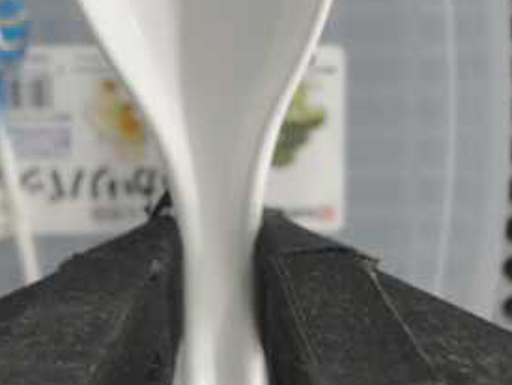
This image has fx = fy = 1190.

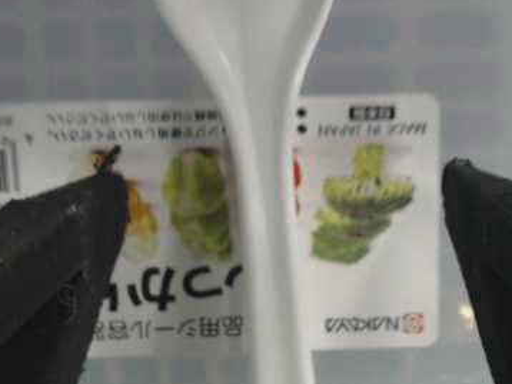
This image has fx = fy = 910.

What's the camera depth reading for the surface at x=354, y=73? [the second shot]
roughly 0.175 m

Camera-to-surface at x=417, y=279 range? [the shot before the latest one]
roughly 0.342 m

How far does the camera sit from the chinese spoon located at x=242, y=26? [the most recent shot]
roughly 0.162 m

